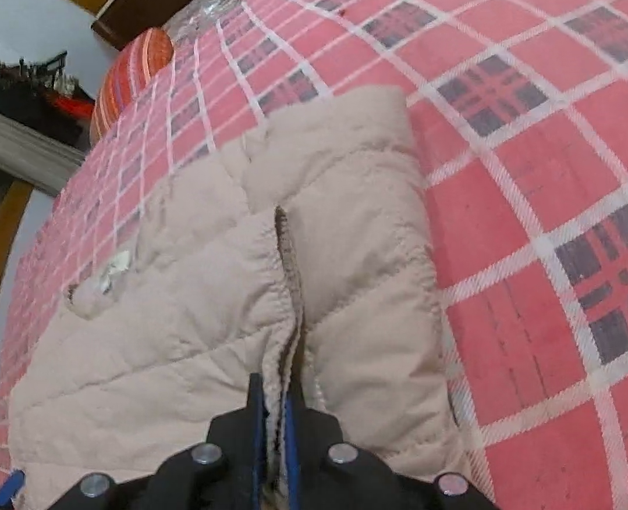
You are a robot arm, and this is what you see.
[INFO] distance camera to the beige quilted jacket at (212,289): 14.9 centimetres
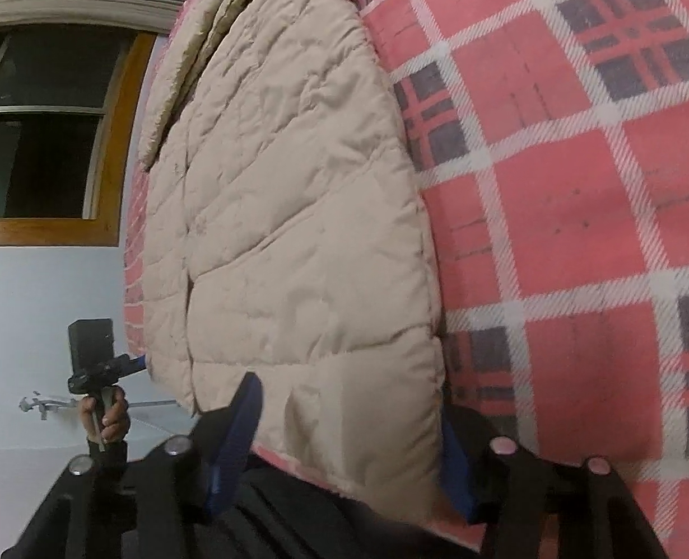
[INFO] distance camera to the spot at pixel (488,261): 10.6 centimetres
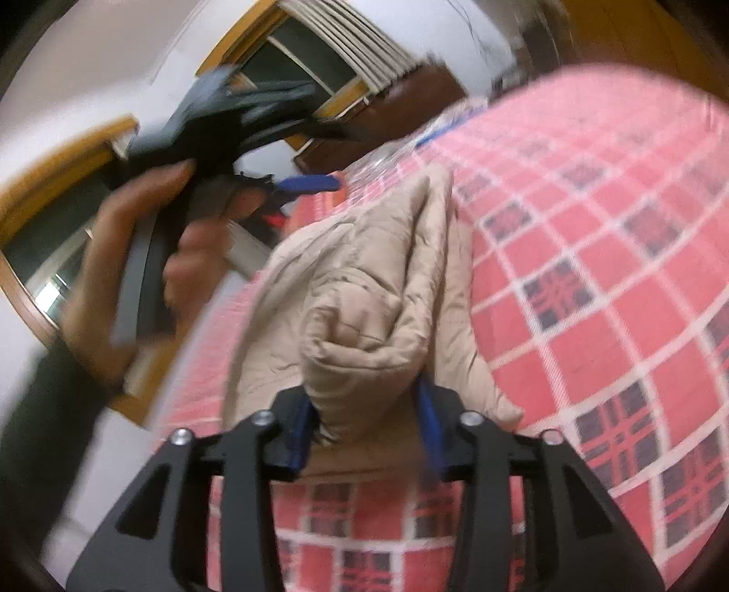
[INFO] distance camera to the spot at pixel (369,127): 230.2 centimetres
